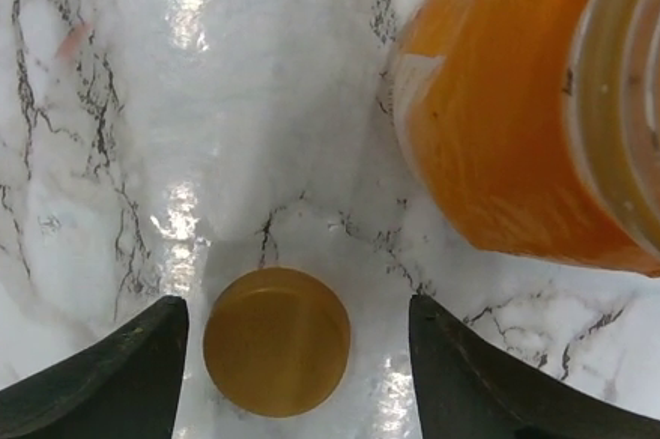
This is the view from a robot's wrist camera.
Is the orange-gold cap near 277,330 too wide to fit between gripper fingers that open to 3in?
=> No
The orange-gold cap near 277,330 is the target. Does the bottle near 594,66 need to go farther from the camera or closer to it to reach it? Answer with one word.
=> Farther
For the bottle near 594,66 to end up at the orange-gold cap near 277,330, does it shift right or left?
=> Left
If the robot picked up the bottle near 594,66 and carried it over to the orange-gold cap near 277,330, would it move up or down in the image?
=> Down
